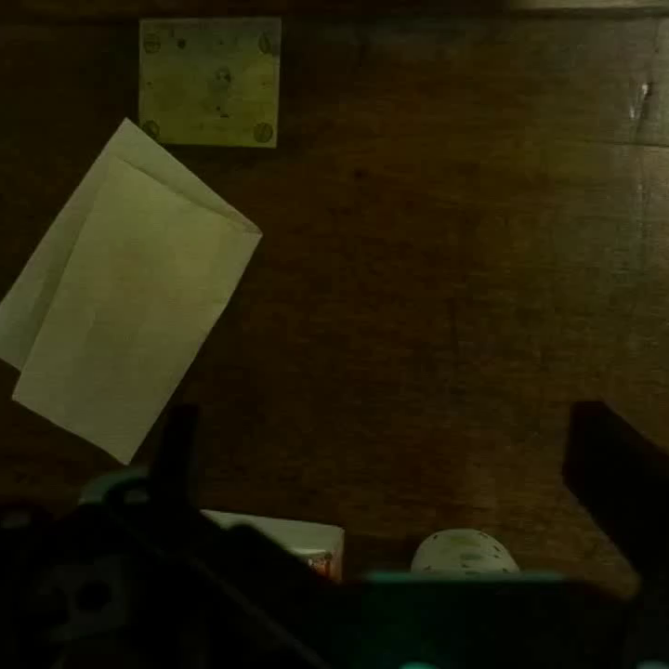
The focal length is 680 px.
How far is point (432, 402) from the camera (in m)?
0.388
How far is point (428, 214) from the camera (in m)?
0.363
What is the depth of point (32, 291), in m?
0.416
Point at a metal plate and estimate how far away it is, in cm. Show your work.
Position in the image: (209, 83)
Edges: (139, 81), (280, 82)
Size in pixels = √((280 − 139)² + (82 − 81)²) = 141 px
Real size ≈ 7.9 cm
Distance from the camera = focal length × real size / size in pixels = 680 × 7.9 / 141 = 38.1 cm
